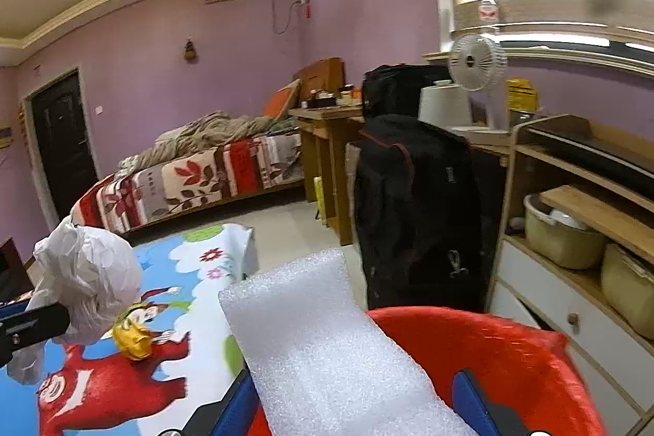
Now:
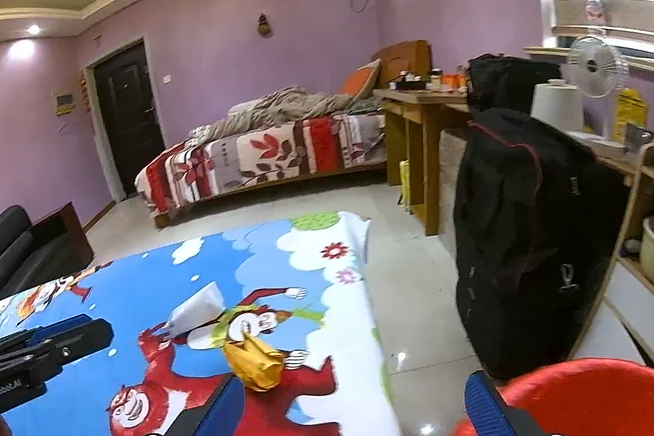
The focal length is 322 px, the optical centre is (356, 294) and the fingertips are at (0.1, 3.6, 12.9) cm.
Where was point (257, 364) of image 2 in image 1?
[132, 338]
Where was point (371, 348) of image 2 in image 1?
[221, 326]
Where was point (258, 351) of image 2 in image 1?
[135, 329]
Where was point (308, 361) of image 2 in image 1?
[173, 337]
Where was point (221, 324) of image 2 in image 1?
[120, 319]
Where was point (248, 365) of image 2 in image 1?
[127, 340]
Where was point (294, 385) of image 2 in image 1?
[160, 355]
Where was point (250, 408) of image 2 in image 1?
[129, 374]
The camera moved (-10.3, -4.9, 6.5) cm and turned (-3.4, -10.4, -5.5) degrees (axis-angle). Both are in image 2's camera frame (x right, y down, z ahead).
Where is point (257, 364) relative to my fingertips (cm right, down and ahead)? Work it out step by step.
Same point in image 1: (132, 338)
Lens distortion: noticeable, but triangulation still works here
Corrected for the turn = (132, 338) rotated by (3.4, 10.4, 5.5) degrees = (209, 298)
Disparity in y = 298 - 364 = -66 px
Pixels from centre = 298 - 294 = 4 px
Depth = (focal length × move down - pixels from centre × move ahead) / disparity = (322 × (-4.9) - 4 × 6.5) / (-66) = (-1577.8 - 26) / (-66) = -1603.8 / (-66) = 24.3 cm
Right of the camera ≈ -7.9 cm
Down from the camera ≈ 5.5 cm
Offset = (right, down, depth) - fingertips = (-7.9, 5.5, 24.3) - (0.1, 3.6, 12.9) = (-8.0, 1.9, 11.4) cm
Between the fingers? no
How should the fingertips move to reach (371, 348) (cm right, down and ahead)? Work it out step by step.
Same point in image 1: (221, 326)
Lens distortion: too large to triangulate
Depth by eye ≈ 29.6 cm
Right of the camera = (x - centre x) × depth / focal length = (371 - 356) × 29.6 / 322 = 1.4 cm
Down from the camera = (y - centre y) × depth / focal length = (348 - 294) × 29.6 / 322 = 5.0 cm
Offset = (right, down, depth) - fingertips = (1.4, 5.0, 29.6) - (0.1, 3.6, 12.9) = (1.3, 1.4, 16.7) cm
Between the fingers? no
